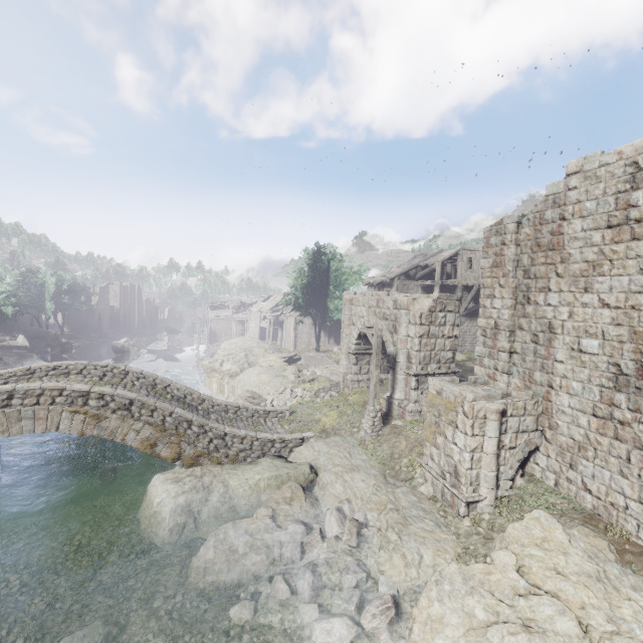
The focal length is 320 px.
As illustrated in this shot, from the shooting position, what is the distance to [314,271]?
1436 inches

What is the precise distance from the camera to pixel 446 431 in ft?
33.5

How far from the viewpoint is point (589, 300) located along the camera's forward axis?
28.9 feet

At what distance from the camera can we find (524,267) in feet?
34.6

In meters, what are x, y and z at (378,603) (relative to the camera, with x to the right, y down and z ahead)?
(1.28, 6.36, 7.25)

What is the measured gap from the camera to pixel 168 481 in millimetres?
11953

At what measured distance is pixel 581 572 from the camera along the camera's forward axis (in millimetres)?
5824

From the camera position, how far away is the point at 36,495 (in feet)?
42.2

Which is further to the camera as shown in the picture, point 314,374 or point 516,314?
point 314,374

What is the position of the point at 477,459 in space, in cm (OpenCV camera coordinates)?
(458, 405, 943)

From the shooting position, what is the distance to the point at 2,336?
54.3m

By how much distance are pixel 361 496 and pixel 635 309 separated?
373 inches

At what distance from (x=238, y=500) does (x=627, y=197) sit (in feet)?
47.8

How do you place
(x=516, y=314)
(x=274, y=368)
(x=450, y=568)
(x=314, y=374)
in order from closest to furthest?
(x=450, y=568), (x=516, y=314), (x=314, y=374), (x=274, y=368)

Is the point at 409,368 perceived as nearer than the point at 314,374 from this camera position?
Yes

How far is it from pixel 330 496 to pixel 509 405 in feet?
21.9

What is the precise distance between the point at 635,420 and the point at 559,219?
5.74m

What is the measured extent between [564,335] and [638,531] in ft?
16.2

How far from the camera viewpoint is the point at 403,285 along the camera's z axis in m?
28.7

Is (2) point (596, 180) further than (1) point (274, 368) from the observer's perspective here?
No

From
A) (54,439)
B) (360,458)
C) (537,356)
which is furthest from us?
(54,439)

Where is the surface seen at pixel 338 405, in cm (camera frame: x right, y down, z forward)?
(94, 478, 1831)

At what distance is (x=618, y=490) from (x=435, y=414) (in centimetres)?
466
